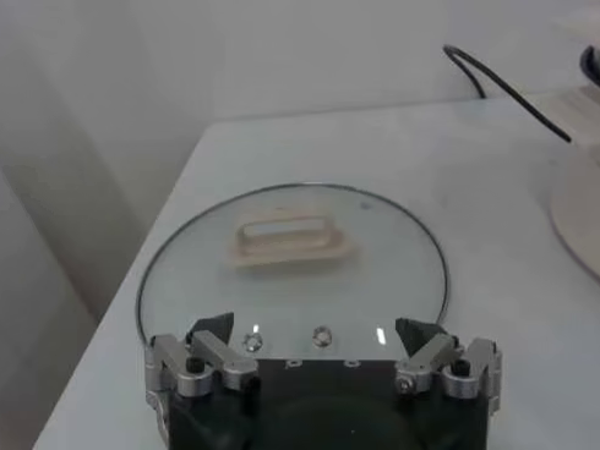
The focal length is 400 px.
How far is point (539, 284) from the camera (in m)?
0.34
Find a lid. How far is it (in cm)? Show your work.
Pixel: (310, 258)
Opposite edges: (146, 271), (446, 271)
Size in the image = 446 − 146 = 300 px
True size ≈ 28.3 cm
Depth = focal length × true size ÷ size in the image = 400 × 28.3 ÷ 300 = 37.7 cm
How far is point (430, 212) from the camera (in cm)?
43.3
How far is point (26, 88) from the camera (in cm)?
64.3
